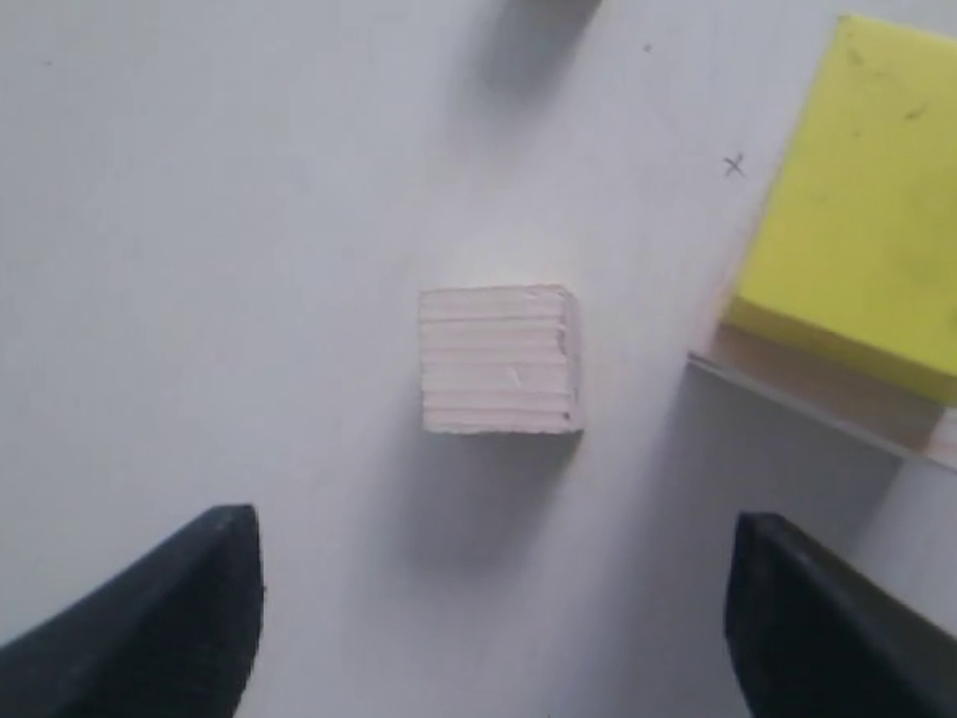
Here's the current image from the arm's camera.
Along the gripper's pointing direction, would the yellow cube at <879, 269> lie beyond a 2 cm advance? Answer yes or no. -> yes
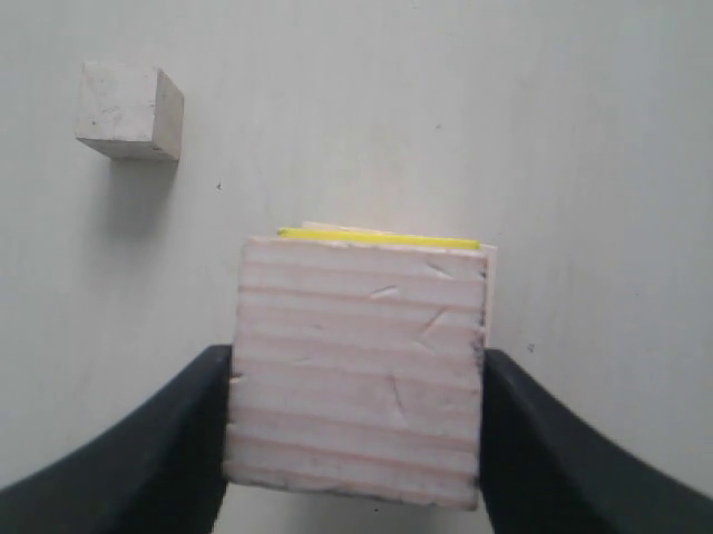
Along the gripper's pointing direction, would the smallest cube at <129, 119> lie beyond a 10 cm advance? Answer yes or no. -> yes
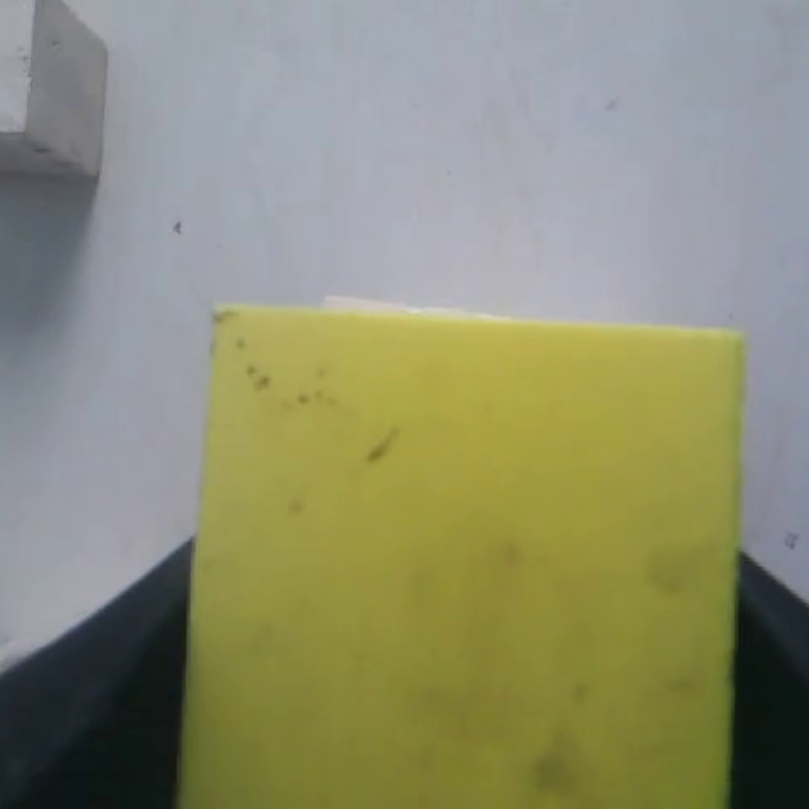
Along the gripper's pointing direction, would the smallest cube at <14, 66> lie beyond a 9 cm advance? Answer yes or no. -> yes
